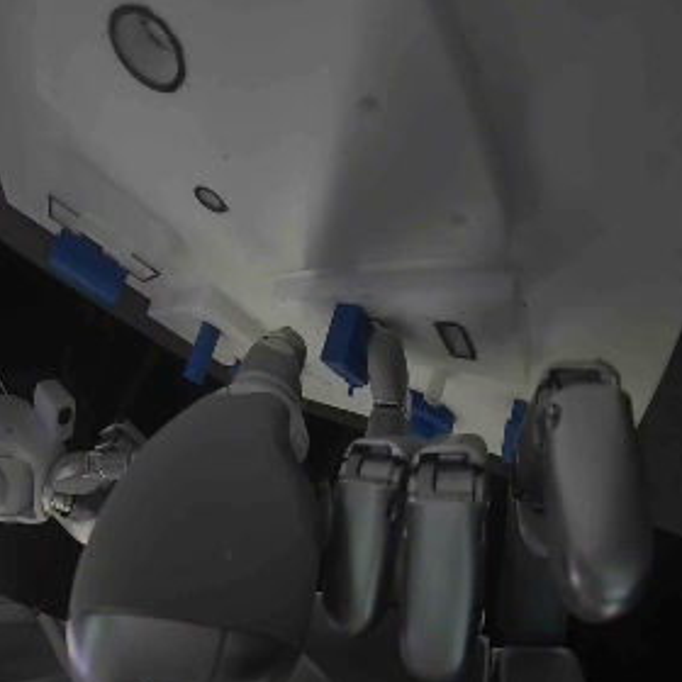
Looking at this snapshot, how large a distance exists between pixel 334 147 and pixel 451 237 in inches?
1.35

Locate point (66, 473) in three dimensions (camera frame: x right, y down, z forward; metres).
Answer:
(-0.254, 0.090, 0.228)

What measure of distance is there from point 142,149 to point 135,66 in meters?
0.032

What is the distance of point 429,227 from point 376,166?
0.064 ft

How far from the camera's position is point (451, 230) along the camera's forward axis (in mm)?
81

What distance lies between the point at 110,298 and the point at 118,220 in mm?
100

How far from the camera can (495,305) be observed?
3.80 inches

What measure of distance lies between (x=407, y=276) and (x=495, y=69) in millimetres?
68

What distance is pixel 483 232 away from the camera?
3.01 inches

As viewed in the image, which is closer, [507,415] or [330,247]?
[330,247]

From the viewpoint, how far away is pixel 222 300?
21.6 centimetres

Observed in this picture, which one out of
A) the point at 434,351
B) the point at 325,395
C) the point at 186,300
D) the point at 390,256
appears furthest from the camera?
the point at 325,395

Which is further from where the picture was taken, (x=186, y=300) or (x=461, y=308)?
(x=186, y=300)

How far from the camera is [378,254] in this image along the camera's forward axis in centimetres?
10.3

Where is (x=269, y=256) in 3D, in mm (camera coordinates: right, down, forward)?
(-29, -28, 131)

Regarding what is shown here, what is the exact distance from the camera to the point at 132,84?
7.1cm

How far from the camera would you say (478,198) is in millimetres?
69

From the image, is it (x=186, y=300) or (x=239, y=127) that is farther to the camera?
(x=186, y=300)

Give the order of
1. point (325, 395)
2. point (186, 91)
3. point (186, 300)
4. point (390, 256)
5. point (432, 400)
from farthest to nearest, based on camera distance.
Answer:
point (325, 395)
point (186, 300)
point (432, 400)
point (390, 256)
point (186, 91)

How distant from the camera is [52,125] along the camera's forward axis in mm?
106

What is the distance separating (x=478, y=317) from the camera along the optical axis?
105 mm

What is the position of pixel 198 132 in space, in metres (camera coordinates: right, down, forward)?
(-0.039, -0.049, 0.083)

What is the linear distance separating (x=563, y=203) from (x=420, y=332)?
2.84 inches
